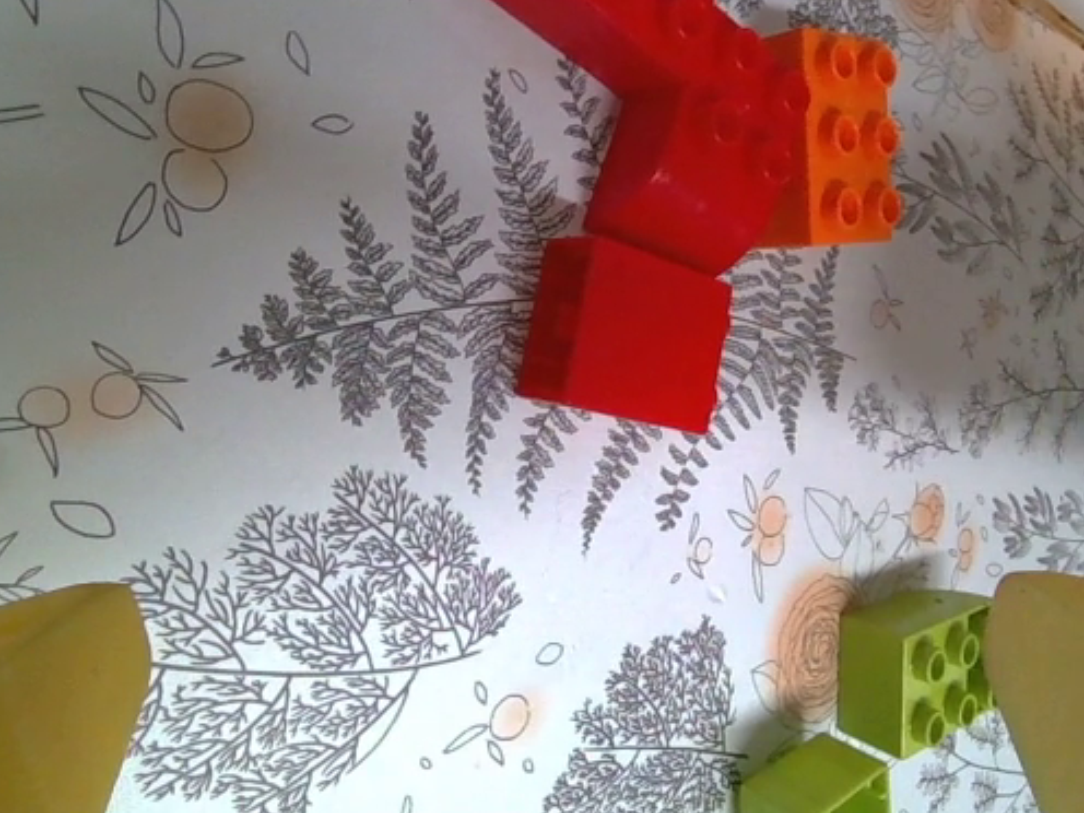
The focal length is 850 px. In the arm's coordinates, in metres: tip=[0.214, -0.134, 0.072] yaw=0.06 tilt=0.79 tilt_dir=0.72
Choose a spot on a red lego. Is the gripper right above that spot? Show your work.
Red lego: at (626, 335)
Spot straight below the gripper: (338, 515)
Offset right in the image ≈ 0.050 m
Offset up in the image ≈ 0.028 m
Image right, in the arm's axes = (cos(yaw), sin(yaw)) = (cos(0.06), sin(0.06)) = (0.998, 0.060)
Image up, in the arm's axes = (-sin(yaw), cos(yaw)) = (-0.060, 0.998)
Move = offset right × image right + offset up × image up = 0.050 × (0.998, 0.060) + 0.028 × (-0.060, 0.998) = (0.048, 0.031) m
Goal = tip + move = (0.214, -0.134) + (0.048, 0.031) = (0.262, -0.103) m
Distance to move = √(0.048² + 0.031²) = 0.057 m
Lined up (within 0.02 m)? 0.057 ≥ 0.02, so no
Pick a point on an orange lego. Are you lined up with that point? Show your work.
Orange lego: at (840, 199)
Spot straight below the gripper: (338, 515)
Offset right in the image ≈ 0.104 m
Offset up in the image ≈ 0.056 m
Image right, in the arm's axes = (cos(yaw), sin(yaw)) = (cos(0.06), sin(0.06)) = (0.998, 0.060)
Image up, in the arm's axes = (-sin(yaw), cos(yaw)) = (-0.060, 0.998)
Move = offset right × image right + offset up × image up = 0.104 × (0.998, 0.060) + 0.056 × (-0.060, 0.998) = (0.100, 0.062) m
Goal = tip + move = (0.214, -0.134) + (0.100, 0.062) = (0.314, -0.072) m
Distance to move = √(0.100² + 0.062²) = 0.118 m
Lined up (within 0.02 m)? 0.118 ≥ 0.02, so no
